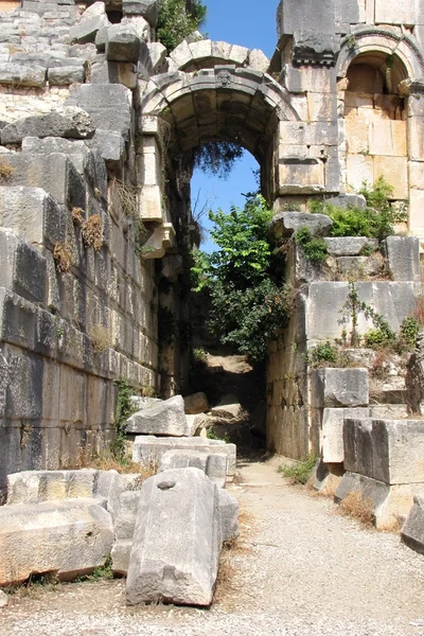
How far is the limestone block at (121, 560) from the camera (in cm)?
420.7
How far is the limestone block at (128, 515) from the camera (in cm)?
451.6
